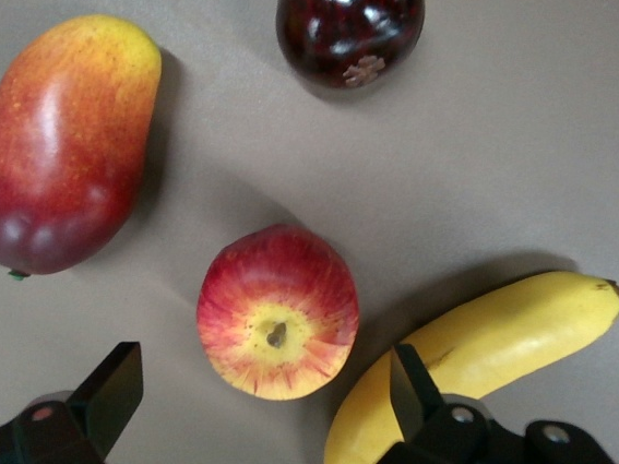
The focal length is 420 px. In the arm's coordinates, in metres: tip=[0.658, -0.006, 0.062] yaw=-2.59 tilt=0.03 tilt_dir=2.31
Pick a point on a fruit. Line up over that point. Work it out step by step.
Fruit: pixel (278, 313)
Going straight down, the gripper lands at: (266, 361)
Offset right in the image ≈ 0.005 m
Offset up in the image ≈ 0.019 m
Image right, in the arm's axes = (cos(yaw), sin(yaw)) = (cos(-2.59), sin(-2.59)) = (-0.852, -0.524)
Image up, in the arm's axes = (-sin(yaw), cos(yaw)) = (0.524, -0.852)
Move = offset right × image right + offset up × image up = 0.005 × (-0.852, -0.524) + 0.019 × (0.524, -0.852) = (0.006, -0.019) m
New position = tip + move = (0.658, -0.006) + (0.006, -0.019) = (0.664, -0.025) m
Length of the move = √(0.006² + (-0.019)²) = 0.01992 m
Lined up before the move (within 0.02 m)? 0.01992 < 0.02, so yes
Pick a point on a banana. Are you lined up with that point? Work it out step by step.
Banana: pixel (535, 321)
Going straight down, the gripper lands at: (266, 361)
Offset right in the image ≈ 0.122 m
Offset up in the image ≈ 0.004 m
Image right, in the arm's axes = (cos(yaw), sin(yaw)) = (cos(-2.59), sin(-2.59)) = (-0.852, -0.524)
Image up, in the arm's axes = (-sin(yaw), cos(yaw)) = (0.524, -0.852)
Move = offset right × image right + offset up × image up = 0.122 × (-0.852, -0.524) + 0.004 × (0.524, -0.852) = (-0.102, -0.067) m
New position = tip + move = (0.658, -0.006) + (-0.102, -0.067) = (0.556, -0.073) m
Length of the move = √((-0.102)² + (-0.067)²) = 0.122 m
Lined up (within 0.02 m)? 0.122 ≥ 0.02, so no
